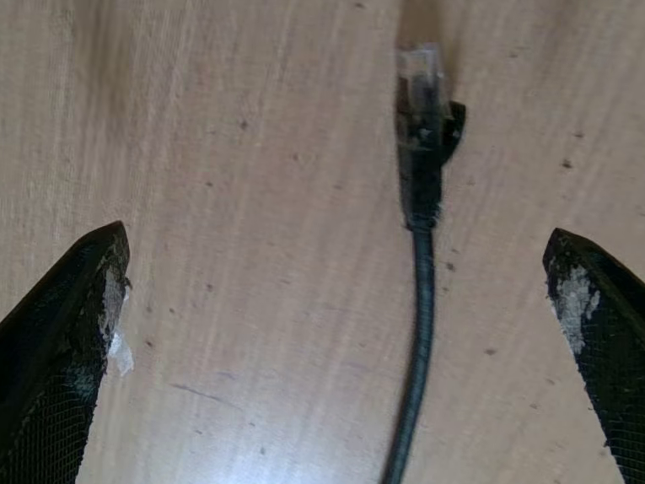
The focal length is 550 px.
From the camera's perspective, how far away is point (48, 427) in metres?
0.076

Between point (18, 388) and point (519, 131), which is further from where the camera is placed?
point (519, 131)

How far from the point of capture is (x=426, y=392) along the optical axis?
0.553 feet

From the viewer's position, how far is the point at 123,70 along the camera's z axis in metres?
0.127

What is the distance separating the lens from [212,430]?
16.6cm

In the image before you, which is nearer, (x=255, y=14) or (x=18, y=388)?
(x=18, y=388)

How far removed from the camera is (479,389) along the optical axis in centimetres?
17.1

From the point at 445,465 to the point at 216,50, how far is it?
145 millimetres

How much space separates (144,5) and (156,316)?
3.12 inches

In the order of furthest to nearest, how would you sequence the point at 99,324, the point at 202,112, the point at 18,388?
the point at 202,112 > the point at 99,324 > the point at 18,388

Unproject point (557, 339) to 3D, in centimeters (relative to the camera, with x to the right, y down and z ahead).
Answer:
(7.0, 2.9, 16.6)

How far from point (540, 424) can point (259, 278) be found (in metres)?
0.104

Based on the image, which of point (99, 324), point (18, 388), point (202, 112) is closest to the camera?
point (18, 388)

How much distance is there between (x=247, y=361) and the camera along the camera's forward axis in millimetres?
158

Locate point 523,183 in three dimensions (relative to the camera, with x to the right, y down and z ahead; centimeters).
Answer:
(5.2, -1.5, 14.7)

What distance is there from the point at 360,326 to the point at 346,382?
2.0cm

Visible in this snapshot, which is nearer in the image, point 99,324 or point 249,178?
point 99,324

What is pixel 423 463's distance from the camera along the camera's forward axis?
0.179 metres

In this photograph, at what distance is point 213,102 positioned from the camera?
13.1cm

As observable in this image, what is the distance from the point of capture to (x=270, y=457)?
0.565 feet

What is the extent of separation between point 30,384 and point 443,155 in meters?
0.099

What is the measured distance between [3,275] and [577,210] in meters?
0.155

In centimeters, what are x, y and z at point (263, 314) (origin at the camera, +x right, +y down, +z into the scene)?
(-1.7, 2.0, 15.3)
